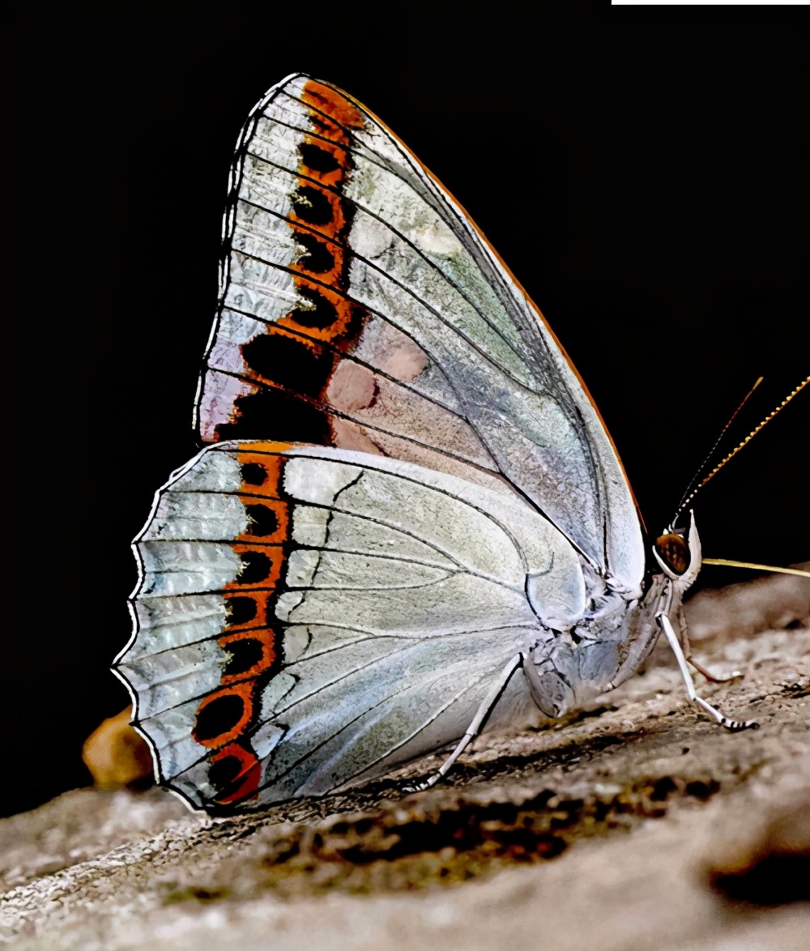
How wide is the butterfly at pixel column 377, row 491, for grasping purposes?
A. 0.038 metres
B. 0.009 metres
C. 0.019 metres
A.
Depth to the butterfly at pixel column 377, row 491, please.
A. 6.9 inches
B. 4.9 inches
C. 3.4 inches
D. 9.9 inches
C.
